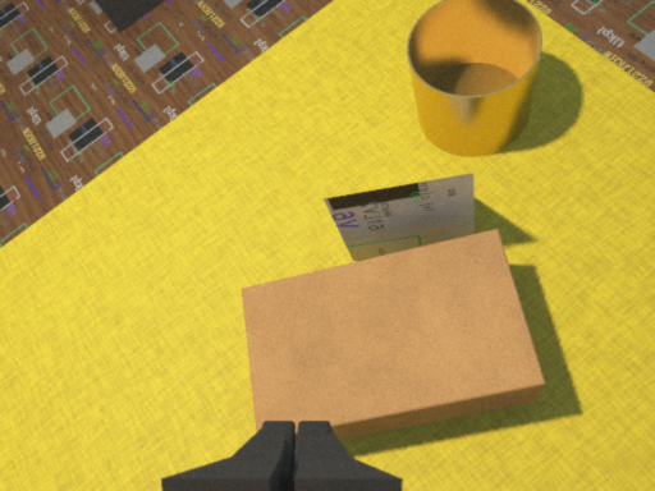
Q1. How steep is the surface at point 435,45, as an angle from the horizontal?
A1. 89°

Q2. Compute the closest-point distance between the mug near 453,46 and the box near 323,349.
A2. 80 millimetres

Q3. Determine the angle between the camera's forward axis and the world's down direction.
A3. 26°

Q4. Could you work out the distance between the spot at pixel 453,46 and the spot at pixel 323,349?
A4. 242 millimetres

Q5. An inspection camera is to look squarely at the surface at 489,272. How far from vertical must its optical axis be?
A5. 0°

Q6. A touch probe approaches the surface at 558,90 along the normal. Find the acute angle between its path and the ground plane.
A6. 90°

